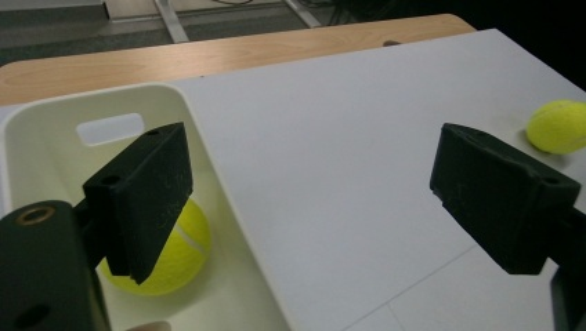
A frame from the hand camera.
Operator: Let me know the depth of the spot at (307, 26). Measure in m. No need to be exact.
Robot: 1.90 meters
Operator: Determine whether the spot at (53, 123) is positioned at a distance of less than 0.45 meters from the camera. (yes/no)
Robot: yes
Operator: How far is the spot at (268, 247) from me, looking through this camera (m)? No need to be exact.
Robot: 0.25 meters
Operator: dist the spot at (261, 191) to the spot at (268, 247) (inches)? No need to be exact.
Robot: 2 inches
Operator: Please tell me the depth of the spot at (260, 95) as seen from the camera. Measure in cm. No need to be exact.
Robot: 35 centimeters
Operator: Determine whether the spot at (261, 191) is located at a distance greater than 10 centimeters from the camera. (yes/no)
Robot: yes
